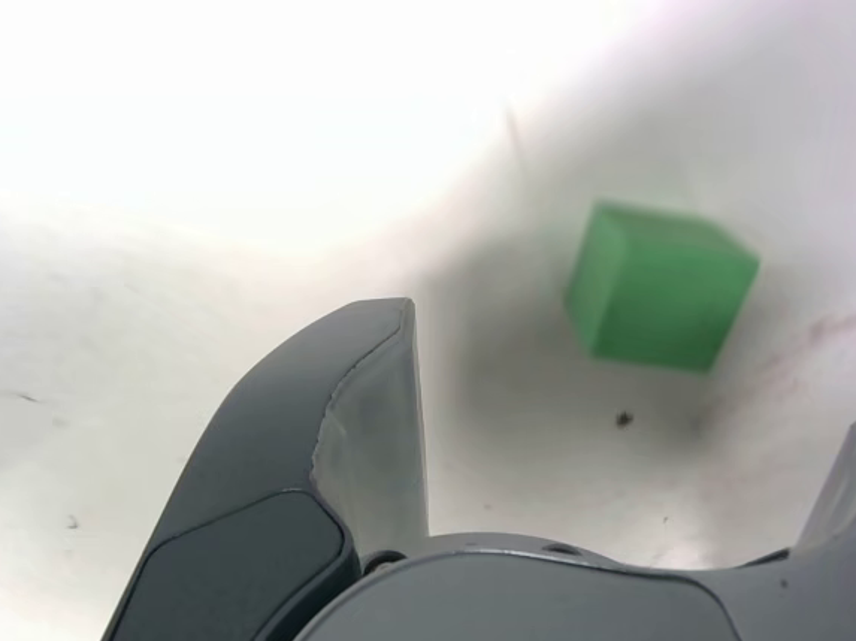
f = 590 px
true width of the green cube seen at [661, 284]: 5.4 cm.
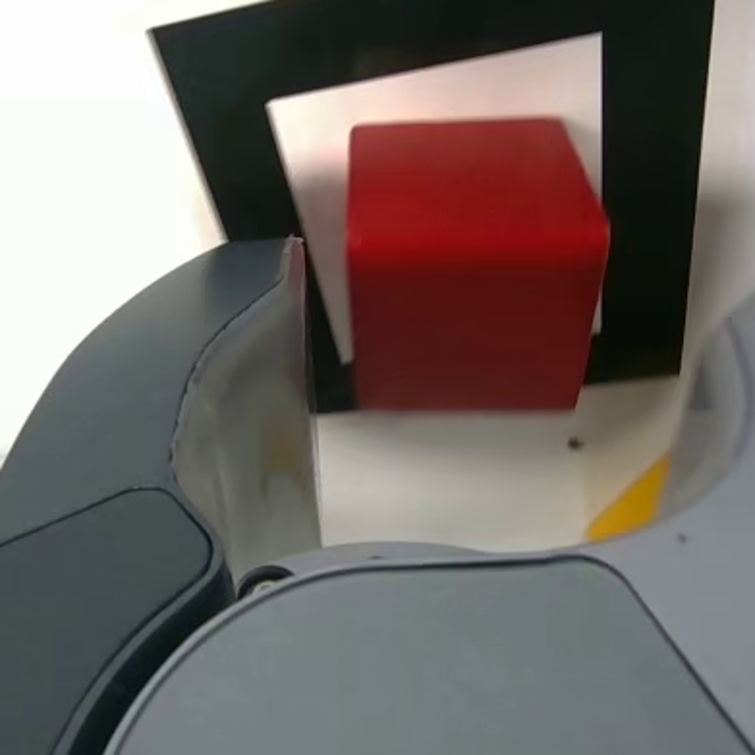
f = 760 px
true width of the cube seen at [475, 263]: 4.0 cm.
